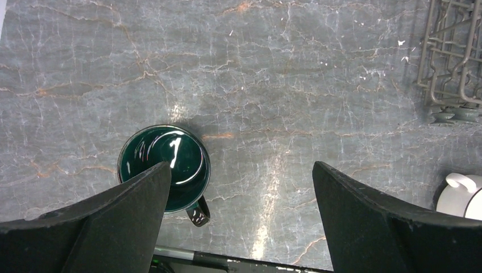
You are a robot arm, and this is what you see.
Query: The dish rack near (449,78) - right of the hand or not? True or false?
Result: true
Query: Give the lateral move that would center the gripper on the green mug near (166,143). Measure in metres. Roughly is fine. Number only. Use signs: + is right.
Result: -0.10
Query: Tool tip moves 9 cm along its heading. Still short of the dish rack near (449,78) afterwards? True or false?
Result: true
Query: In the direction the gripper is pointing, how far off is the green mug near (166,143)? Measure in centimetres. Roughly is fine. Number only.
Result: 11
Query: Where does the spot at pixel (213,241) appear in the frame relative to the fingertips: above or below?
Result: below
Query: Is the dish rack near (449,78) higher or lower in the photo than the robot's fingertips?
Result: higher
